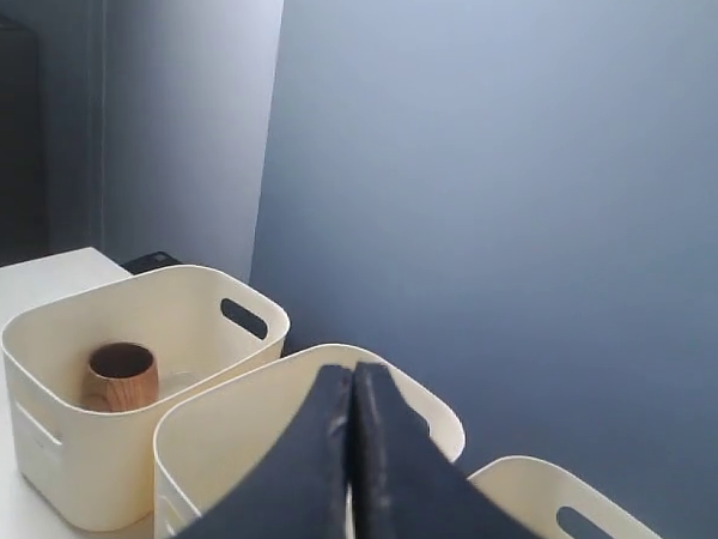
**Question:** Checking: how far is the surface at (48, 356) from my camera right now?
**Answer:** Around 57.5cm.

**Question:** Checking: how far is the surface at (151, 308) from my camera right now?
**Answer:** Around 65.9cm.

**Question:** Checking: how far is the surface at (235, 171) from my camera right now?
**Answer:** Around 120.7cm.

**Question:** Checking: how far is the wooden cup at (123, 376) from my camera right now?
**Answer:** Around 62.1cm.

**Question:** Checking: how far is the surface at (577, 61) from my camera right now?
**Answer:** Around 70.9cm.

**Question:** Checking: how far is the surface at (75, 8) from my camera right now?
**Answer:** Around 140.7cm.

